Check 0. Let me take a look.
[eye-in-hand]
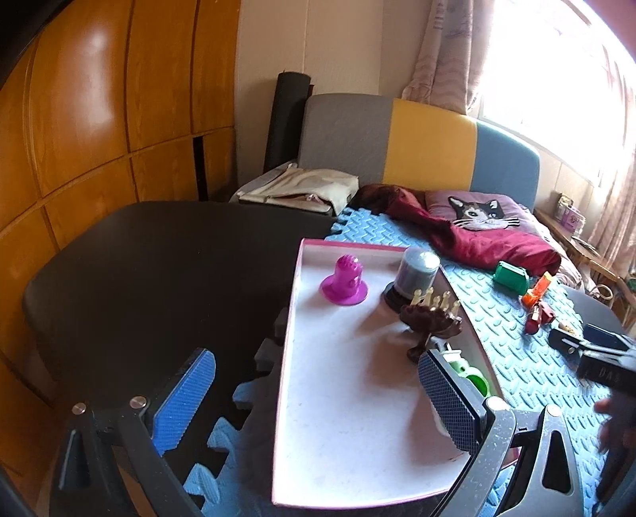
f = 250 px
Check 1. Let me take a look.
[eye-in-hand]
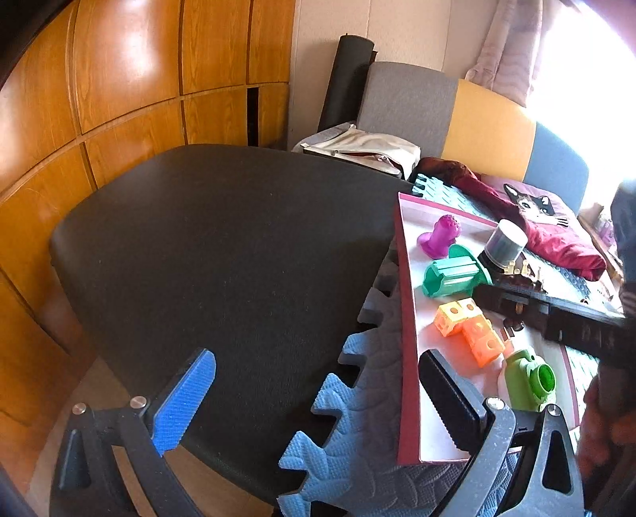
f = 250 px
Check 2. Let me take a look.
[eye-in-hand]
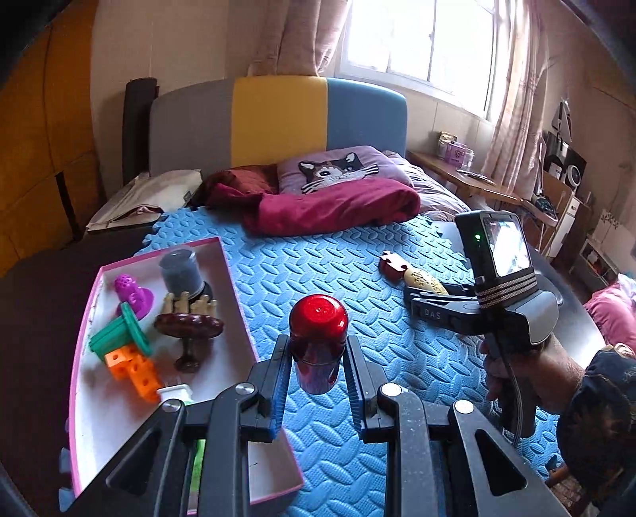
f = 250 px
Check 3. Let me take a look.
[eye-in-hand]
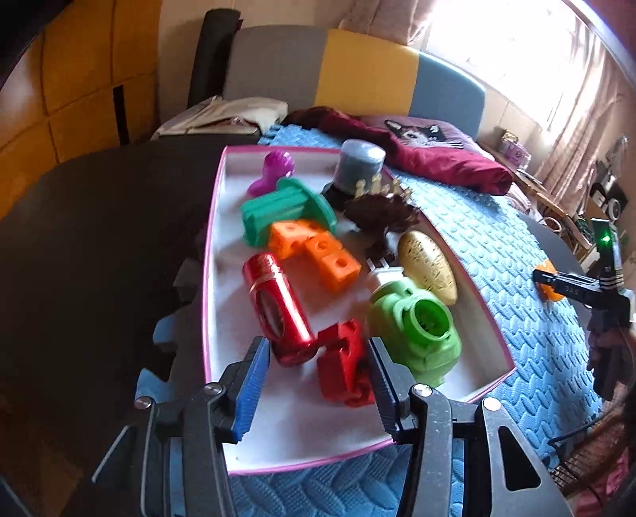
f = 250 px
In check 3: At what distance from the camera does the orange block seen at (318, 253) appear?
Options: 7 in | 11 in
7 in
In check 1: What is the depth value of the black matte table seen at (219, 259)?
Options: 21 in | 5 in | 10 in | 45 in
10 in
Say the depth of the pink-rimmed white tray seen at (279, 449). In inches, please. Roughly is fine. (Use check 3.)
4 in.
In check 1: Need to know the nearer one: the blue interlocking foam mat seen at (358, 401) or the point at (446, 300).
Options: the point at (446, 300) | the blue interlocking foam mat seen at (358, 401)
the blue interlocking foam mat seen at (358, 401)
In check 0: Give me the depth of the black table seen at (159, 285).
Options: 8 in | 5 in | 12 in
12 in
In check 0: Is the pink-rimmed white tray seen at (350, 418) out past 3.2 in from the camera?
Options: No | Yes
Yes
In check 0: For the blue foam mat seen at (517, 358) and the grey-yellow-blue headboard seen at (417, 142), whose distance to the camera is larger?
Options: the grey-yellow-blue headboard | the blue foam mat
the grey-yellow-blue headboard
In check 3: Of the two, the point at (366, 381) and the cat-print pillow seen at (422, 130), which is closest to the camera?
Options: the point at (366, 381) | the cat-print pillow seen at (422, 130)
the point at (366, 381)
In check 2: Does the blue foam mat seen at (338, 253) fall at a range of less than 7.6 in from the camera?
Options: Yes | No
No
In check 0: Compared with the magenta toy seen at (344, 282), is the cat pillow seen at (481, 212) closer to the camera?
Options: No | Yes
No
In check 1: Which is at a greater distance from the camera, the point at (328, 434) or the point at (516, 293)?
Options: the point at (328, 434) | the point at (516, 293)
the point at (328, 434)
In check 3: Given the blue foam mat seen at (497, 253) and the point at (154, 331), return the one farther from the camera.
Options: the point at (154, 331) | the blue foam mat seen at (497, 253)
the blue foam mat seen at (497, 253)
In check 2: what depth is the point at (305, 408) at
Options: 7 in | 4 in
7 in
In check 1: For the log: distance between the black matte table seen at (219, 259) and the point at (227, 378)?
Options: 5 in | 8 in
5 in
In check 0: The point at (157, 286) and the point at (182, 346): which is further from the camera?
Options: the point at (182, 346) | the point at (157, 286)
the point at (157, 286)
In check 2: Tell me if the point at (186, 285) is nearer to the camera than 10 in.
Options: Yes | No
Yes
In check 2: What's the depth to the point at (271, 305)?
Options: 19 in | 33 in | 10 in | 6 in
10 in
